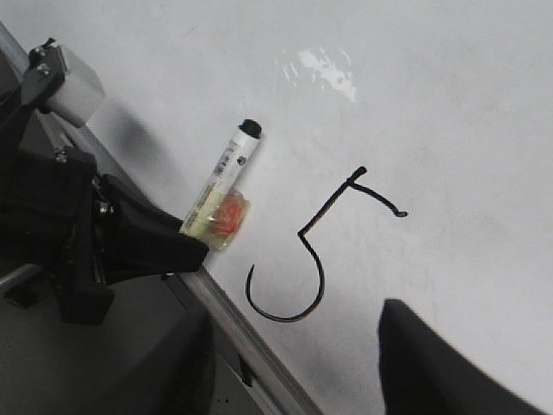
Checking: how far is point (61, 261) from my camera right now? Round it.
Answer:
That's 0.26 m.
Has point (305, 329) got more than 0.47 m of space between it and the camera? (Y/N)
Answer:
N
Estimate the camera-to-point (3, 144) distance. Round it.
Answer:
0.25 m.
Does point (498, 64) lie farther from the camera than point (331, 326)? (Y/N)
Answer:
N
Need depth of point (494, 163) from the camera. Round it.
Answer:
0.25 m, roughly.
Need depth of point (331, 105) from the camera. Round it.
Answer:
It's about 0.30 m away.
